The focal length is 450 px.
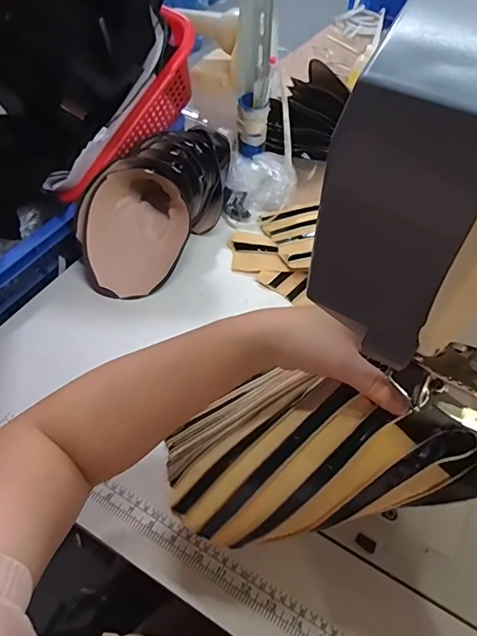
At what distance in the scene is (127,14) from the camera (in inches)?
22.02

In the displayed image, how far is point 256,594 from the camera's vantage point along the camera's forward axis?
406 millimetres

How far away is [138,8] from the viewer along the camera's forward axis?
55.0 centimetres

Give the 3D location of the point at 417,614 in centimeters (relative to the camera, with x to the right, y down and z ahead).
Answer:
(15.8, 26.2, 40.1)

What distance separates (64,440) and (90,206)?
0.37 m

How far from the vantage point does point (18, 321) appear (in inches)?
22.59

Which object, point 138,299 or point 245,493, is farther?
point 138,299

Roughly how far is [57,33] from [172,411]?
54.1cm

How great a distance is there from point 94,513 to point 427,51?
0.43 m

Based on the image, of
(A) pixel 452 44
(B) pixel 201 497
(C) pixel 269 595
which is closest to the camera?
(A) pixel 452 44

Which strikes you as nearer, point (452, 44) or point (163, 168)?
point (452, 44)

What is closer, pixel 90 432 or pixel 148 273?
pixel 90 432

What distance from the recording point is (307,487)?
32.9cm

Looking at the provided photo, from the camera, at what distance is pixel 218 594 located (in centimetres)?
40.6

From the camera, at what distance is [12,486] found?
29.9 centimetres

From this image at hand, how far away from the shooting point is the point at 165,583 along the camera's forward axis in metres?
0.41

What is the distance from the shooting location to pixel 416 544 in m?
0.43

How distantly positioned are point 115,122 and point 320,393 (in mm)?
475

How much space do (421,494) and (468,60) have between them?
27.9cm

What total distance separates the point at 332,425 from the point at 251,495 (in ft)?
0.27

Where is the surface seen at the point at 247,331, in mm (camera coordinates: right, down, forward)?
(7, 10, 343)

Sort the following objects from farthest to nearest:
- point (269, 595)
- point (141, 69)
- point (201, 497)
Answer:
point (141, 69) → point (269, 595) → point (201, 497)

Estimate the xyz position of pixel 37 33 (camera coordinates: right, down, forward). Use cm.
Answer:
(-26.5, -37.4, 59.7)
